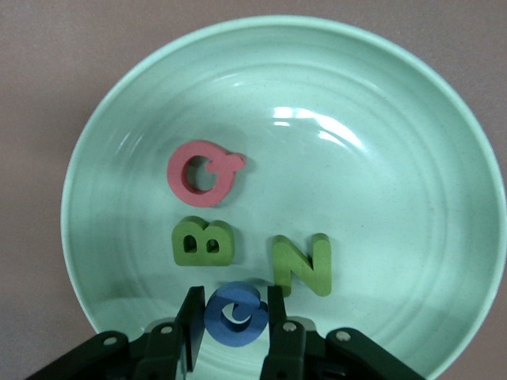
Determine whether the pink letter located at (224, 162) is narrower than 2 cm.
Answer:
no
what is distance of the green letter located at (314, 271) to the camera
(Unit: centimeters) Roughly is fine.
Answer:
15 cm or so.
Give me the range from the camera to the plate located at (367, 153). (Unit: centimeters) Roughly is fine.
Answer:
14 cm or so.
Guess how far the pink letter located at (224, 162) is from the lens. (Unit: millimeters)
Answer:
Depth: 143 mm.
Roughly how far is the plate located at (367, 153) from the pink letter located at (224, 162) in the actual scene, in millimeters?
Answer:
About 67 mm.
